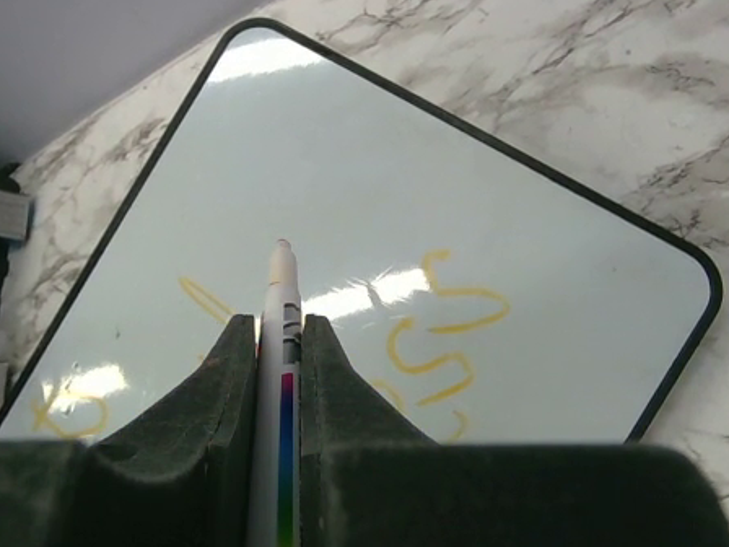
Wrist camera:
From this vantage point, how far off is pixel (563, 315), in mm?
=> 335 mm.
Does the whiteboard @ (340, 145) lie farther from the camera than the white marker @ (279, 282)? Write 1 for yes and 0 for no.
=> 1
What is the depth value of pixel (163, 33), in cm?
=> 68.3 cm.
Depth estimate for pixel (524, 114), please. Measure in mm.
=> 454 mm.
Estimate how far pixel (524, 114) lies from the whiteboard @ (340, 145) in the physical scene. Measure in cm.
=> 17.8 cm.
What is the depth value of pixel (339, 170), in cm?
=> 33.4 cm.
